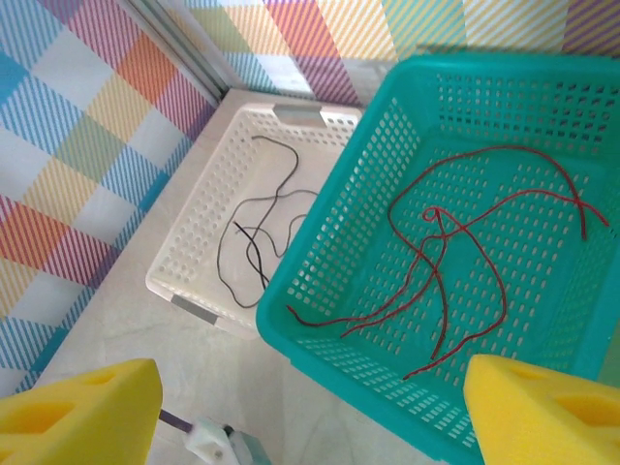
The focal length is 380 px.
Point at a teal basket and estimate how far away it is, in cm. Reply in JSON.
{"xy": [440, 107], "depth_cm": 45.3}
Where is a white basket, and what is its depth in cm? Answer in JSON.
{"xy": [246, 167], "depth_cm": 59.4}
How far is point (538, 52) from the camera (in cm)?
36.4
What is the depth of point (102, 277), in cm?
72.7
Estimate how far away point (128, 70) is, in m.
0.650
